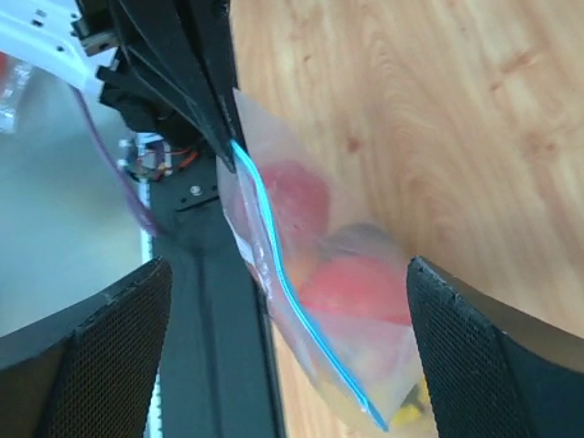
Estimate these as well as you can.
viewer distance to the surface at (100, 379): 9.7 cm.
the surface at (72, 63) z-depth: 43.3 cm.
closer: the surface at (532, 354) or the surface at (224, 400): The surface at (532, 354).
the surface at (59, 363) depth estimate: 8.0 cm.
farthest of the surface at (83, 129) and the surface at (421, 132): The surface at (83, 129).
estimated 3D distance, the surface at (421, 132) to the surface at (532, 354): 41.0 cm.
